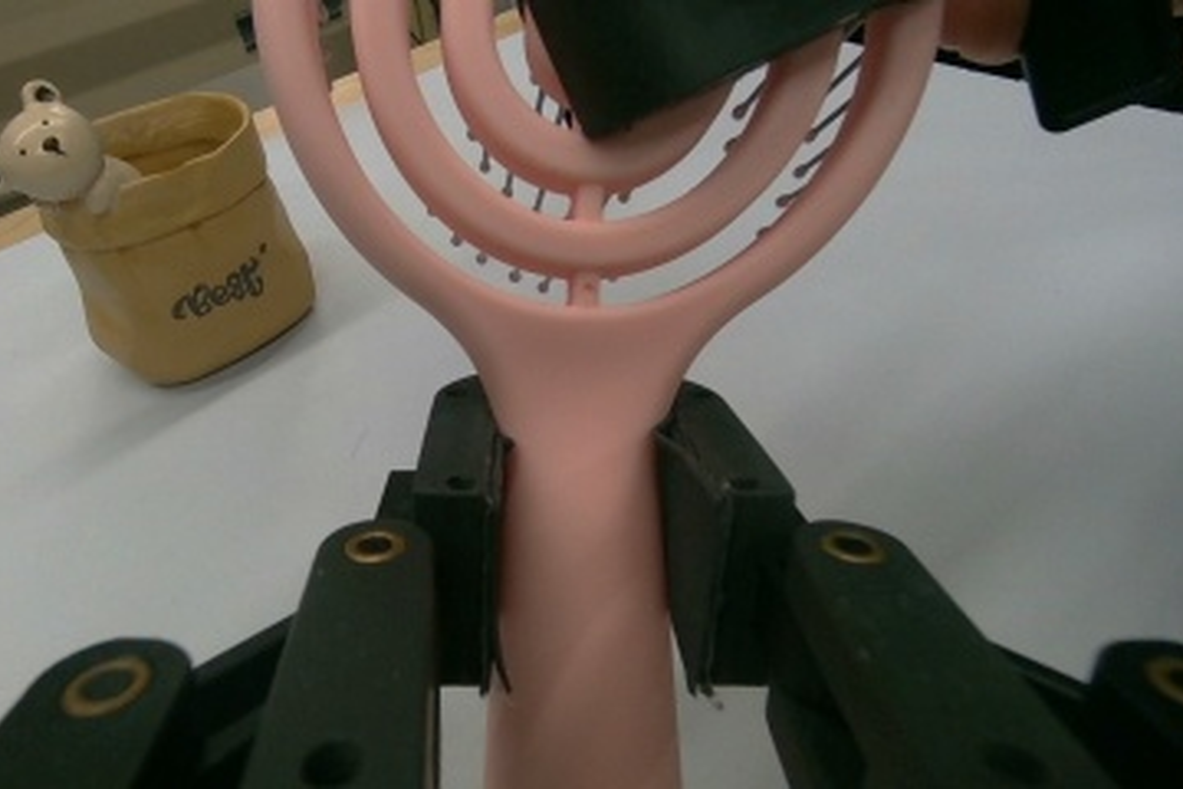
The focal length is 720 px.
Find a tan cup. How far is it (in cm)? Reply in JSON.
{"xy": [188, 261], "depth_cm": 23.9}
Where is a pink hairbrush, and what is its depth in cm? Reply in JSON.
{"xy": [583, 359], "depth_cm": 8.1}
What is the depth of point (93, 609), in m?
0.205
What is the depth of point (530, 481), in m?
0.087
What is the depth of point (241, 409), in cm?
25.6
